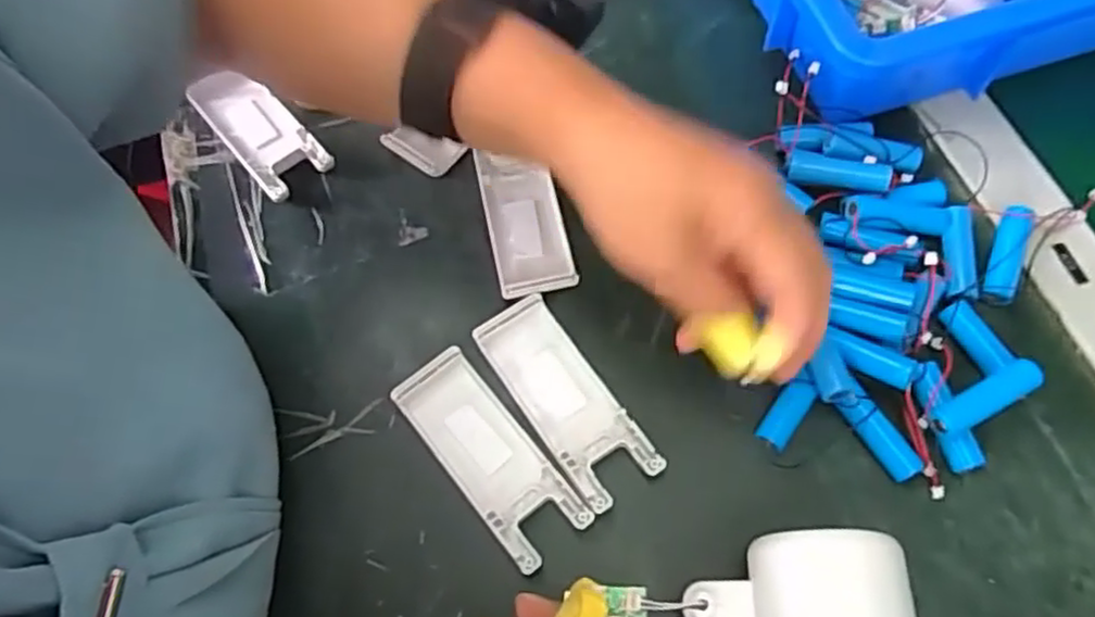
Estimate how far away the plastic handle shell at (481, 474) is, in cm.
34.7
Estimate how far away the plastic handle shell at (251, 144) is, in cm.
42.8
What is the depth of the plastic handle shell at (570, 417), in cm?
35.3
